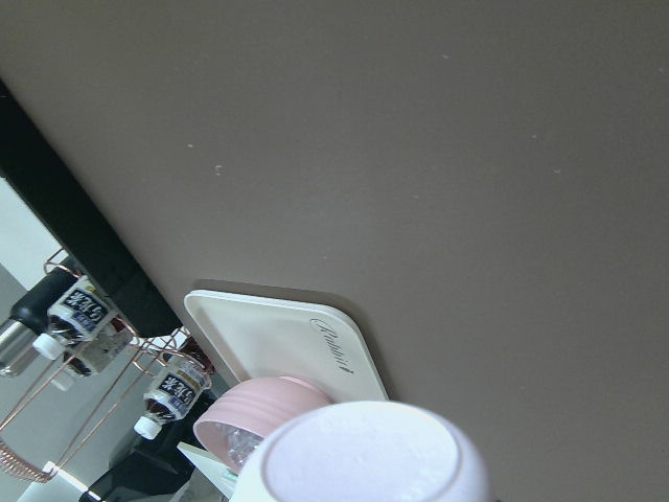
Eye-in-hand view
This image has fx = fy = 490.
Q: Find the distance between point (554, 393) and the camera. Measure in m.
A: 0.404 metres
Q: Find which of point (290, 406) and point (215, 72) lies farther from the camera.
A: Point (290, 406)
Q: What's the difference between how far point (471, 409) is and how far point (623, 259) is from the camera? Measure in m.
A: 0.185 metres
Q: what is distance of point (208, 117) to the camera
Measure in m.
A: 0.347 metres
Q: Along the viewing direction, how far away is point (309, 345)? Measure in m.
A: 0.511 metres
